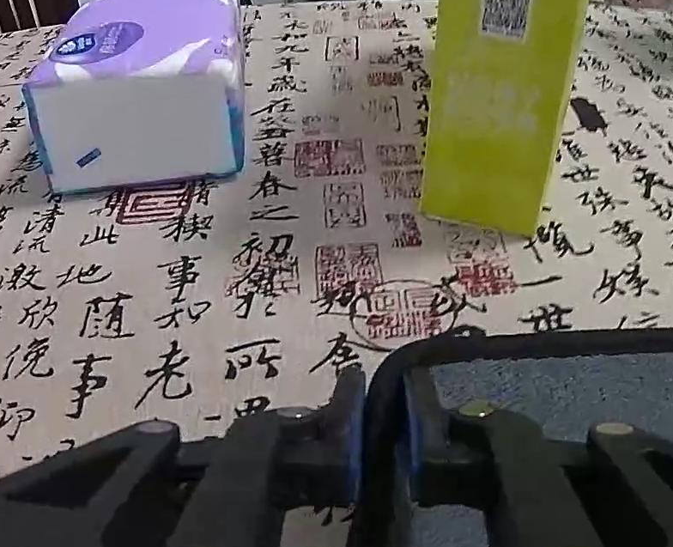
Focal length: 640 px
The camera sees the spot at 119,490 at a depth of 0.076 metres.
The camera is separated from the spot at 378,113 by 0.347 metres.
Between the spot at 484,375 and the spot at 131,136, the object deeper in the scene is the spot at 131,136.
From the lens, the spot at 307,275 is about 0.249 metres away.
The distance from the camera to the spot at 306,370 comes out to 0.213 metres.
